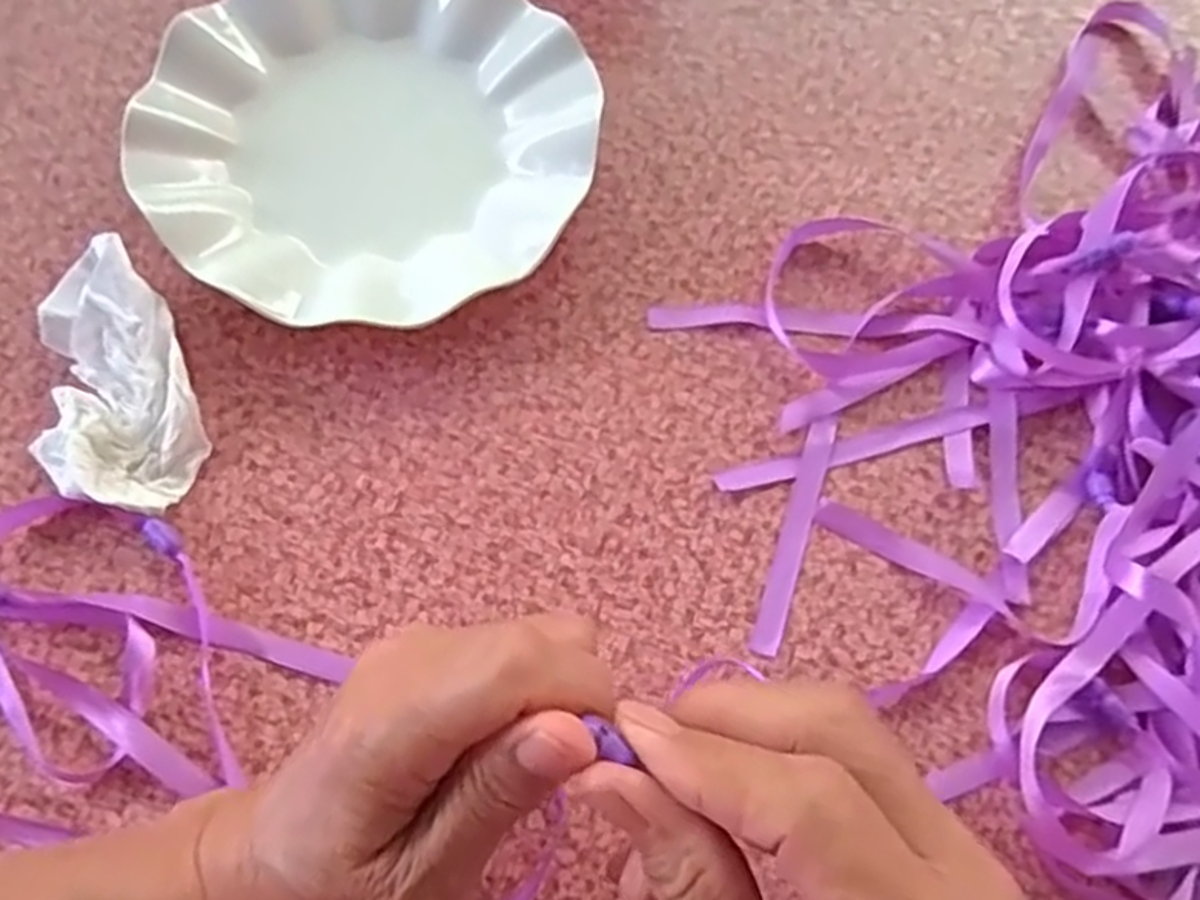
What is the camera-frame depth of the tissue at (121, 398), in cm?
36.3
